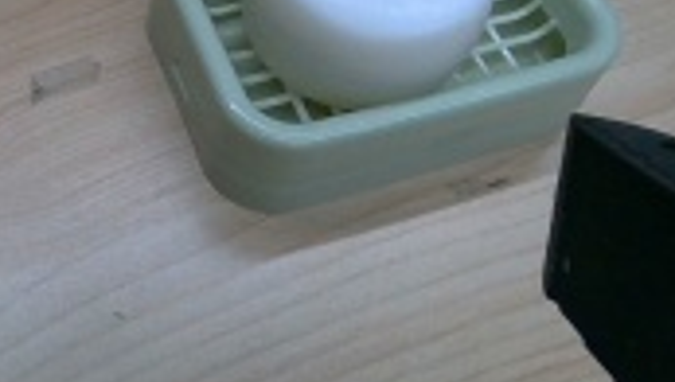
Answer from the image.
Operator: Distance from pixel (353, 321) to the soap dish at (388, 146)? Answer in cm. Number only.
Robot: 4.7
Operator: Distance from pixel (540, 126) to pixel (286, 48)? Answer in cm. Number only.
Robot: 8.5
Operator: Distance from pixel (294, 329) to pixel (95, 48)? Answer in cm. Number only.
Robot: 10.3
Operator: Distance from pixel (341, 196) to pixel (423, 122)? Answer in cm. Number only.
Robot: 3.3
